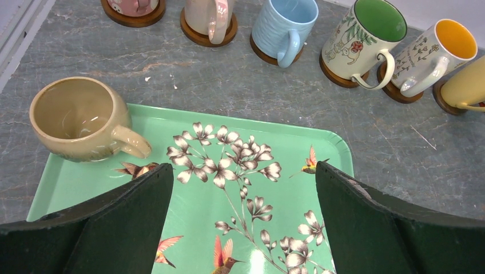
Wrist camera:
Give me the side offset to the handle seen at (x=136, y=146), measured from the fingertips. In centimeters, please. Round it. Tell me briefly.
Laterally, the handle seen at (x=136, y=146) lies away from the gripper tips by 13 cm left.
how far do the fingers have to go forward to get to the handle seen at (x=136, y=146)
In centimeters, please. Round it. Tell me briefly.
The approach depth from the fingertips to the handle seen at (x=136, y=146) is about 10 cm.
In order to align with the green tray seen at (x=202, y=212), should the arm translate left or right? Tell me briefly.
To grasp the green tray seen at (x=202, y=212), the jaws have to slide left.
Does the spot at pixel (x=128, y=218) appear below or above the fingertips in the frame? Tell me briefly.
The spot at pixel (x=128, y=218) appears below the fingertips in the frame.
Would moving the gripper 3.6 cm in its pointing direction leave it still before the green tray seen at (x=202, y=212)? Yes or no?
yes
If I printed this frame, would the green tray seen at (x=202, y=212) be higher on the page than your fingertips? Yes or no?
No.
